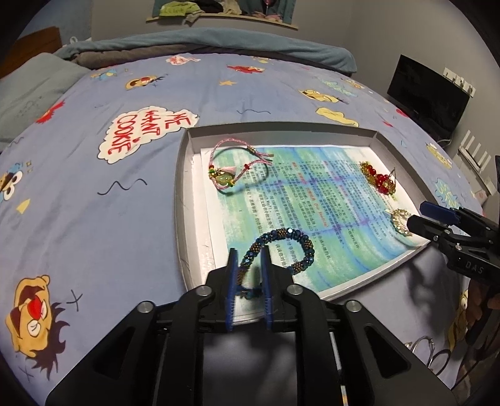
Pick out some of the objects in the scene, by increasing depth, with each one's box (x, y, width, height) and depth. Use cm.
1. white cardboard tray: [174, 122, 261, 202]; 14.0 cm
2. dark blue beaded bracelet: [237, 228, 78, 71]; 15.2 cm
3. pink string bracelet: [208, 138, 66, 52]; 18.9 cm
4. printed paper sheet: [204, 146, 219, 150]; 19.5 cm
5. red beaded jewelry: [360, 161, 36, 34]; 21.0 cm

